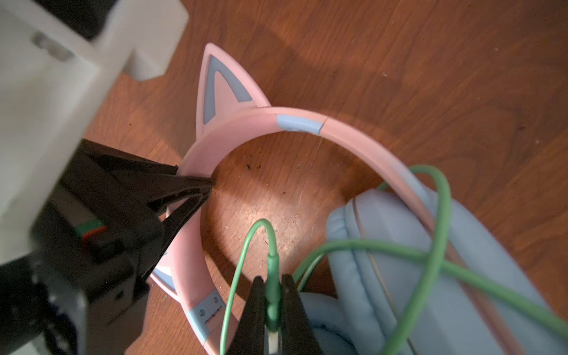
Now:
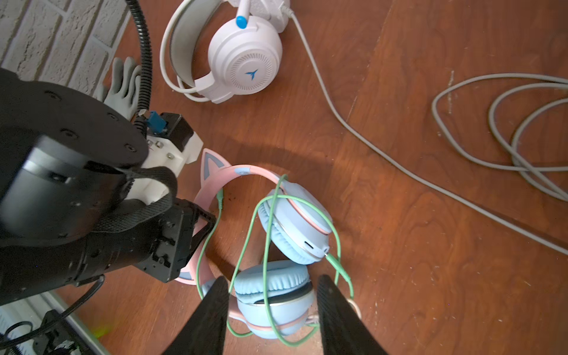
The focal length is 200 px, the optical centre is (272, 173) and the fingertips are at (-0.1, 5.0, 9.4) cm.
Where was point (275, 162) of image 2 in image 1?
[366, 112]
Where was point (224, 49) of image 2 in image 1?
out of view
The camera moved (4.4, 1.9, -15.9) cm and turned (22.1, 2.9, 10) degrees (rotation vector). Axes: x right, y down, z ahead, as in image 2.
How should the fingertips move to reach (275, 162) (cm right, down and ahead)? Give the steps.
Same point in image 1: (366, 112)
Lens distortion: small
With the camera's turn undone = (366, 112) rotated by (-22.1, -2.9, -10) degrees = (345, 178)
Shift in x = 345 - 275 = 70 px
Pixels from centre = 345 - 272 = 73 px
Depth = (focal length * move right - pixels from centre * move ahead) / shift = (200 * 4.4 - 73 * (-15.9)) / 70 = (880 - (-1160.7)) / 70 = 2040.7 / 70 = 29.2 cm
Right of the camera ≈ 0.5 cm
Down from the camera ≈ -1.4 cm
From the fingertips = (right, down, depth) - fingertips = (0.5, -1.4, 29.2) - (-0.1, 5.0, 9.4) = (0.6, -6.4, 19.8) cm
Would closing now pinch that exact spot? no
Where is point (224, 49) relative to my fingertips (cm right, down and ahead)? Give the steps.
Same point in image 1: out of view, so can't triangulate
Depth by eye ≈ 23.3 cm
Right of the camera ≈ -5.5 cm
Down from the camera ≈ -13.5 cm
From the fingertips = (right, down, depth) - fingertips = (-5.5, -13.5, 23.3) - (-0.1, 5.0, 9.4) = (-5.4, -18.5, 13.9) cm
Would closing now pinch that exact spot? no
